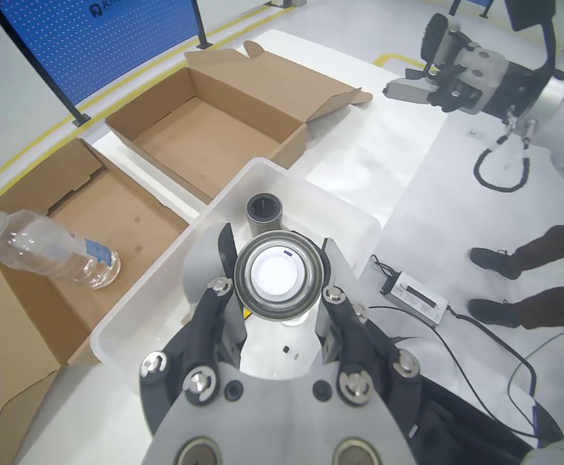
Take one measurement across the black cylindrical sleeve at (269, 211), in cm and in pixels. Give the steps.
Actual size ≈ 4.9 cm
Edge pixels: (247, 217), (282, 208)
Size in pixels = √((282 - 247)² + (217 - 208)²) = 36 px
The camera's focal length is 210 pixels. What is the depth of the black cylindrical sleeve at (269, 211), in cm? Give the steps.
Distance from the camera = focal length · actual size / size in pixels = 210 · 4.9 / 36 = 28.6 cm
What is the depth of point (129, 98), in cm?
179.5
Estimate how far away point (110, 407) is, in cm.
25.4
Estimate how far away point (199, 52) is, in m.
0.473
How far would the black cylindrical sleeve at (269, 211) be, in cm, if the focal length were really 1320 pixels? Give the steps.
Distance from the camera = focal length · actual size / size in pixels = 1320 · 4.9 / 36 = 179.7 cm
